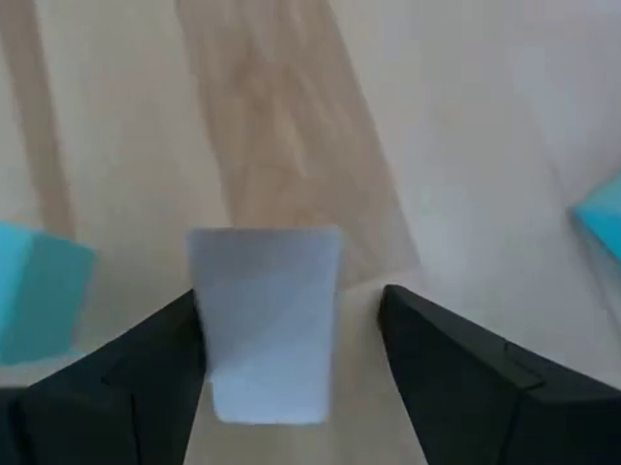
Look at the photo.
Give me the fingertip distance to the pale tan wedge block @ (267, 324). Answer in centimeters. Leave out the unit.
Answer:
2.2
